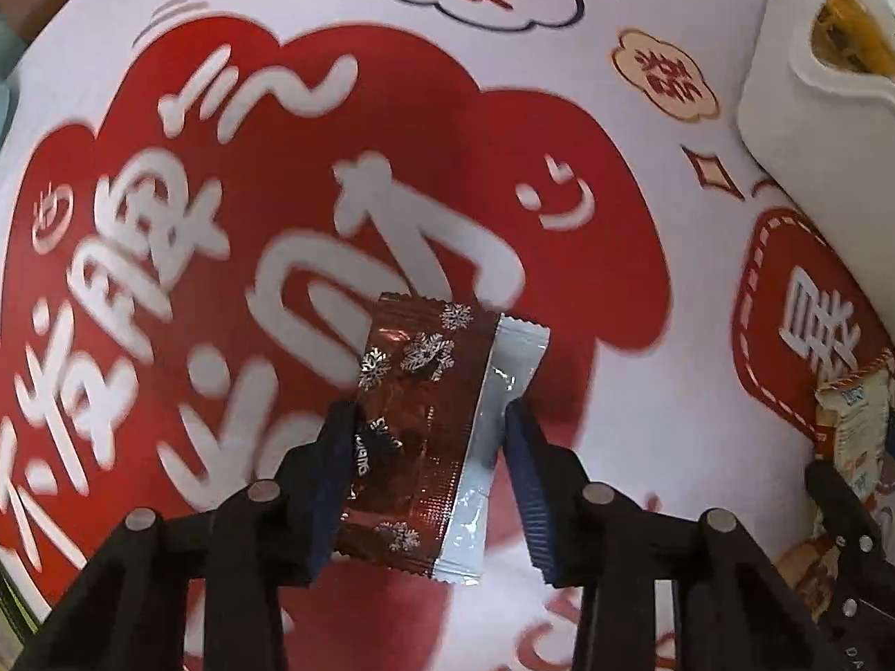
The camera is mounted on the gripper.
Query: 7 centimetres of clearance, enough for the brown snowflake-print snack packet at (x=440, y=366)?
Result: Yes
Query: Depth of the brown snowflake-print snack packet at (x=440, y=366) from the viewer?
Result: It's 0.118 metres away.
